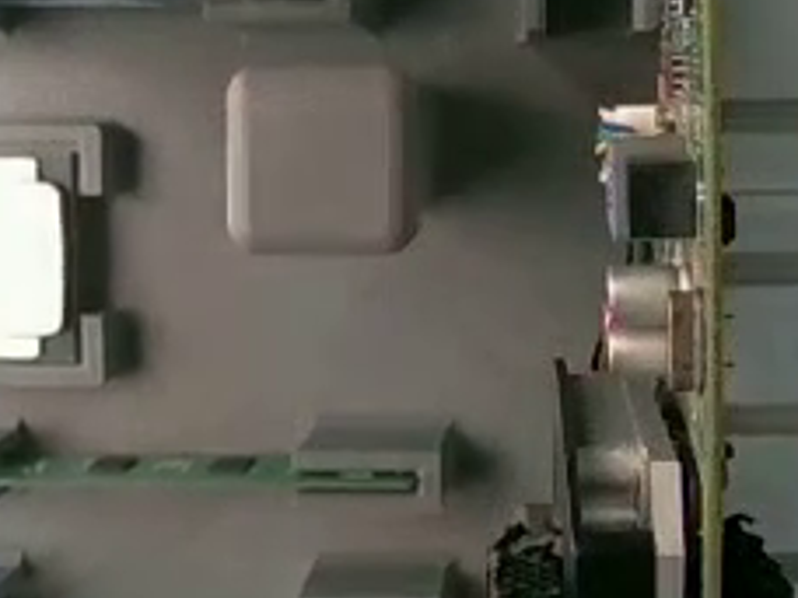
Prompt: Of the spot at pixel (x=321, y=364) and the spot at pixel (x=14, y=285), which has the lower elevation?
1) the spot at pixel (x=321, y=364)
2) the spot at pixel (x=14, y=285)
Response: 1

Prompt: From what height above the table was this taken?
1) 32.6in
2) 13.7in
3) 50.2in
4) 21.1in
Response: 2

